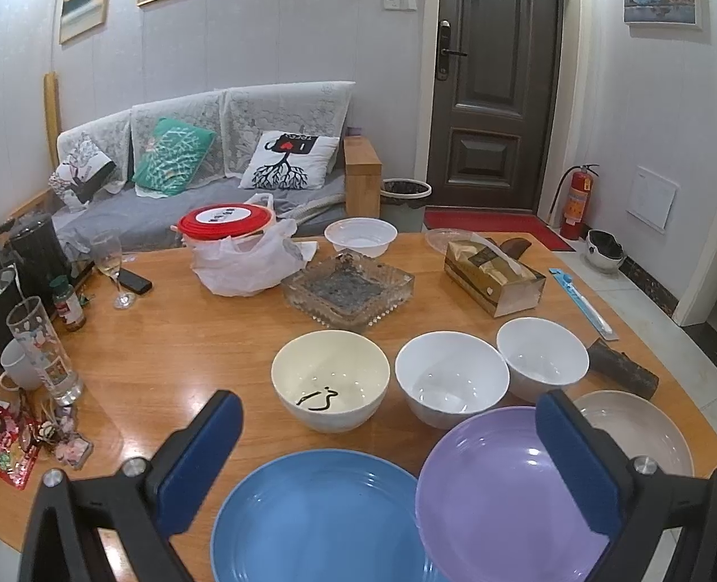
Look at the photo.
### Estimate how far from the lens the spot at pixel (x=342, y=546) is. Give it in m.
0.24 meters

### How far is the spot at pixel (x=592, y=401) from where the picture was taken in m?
0.33 meters

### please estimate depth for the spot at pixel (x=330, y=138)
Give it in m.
1.53 meters

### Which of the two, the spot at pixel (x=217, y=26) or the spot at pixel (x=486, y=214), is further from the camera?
the spot at pixel (x=486, y=214)

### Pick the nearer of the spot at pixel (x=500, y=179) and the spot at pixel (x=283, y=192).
the spot at pixel (x=283, y=192)

